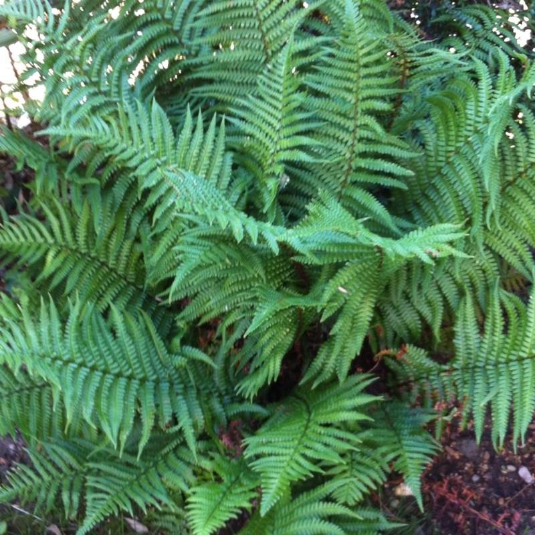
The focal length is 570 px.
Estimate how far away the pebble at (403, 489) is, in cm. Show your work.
Edges: (394, 491), (412, 491)
Actual size ~ 7.4 cm
Apparent size = 412 - 394 = 18 px
Distance from the camera = focal length * actual size / apparent size = 570 * 7.4 / 18 = 234.3 cm
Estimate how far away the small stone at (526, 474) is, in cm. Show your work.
Edges: (521, 466), (531, 483)
Actual size ~ 8.3 cm
Apparent size = sqrt((531 - 521)**2 + (483 - 466)**2) = 20 px
Distance from the camera = focal length * actual size / apparent size = 570 * 8.3 / 20 = 236.6 cm
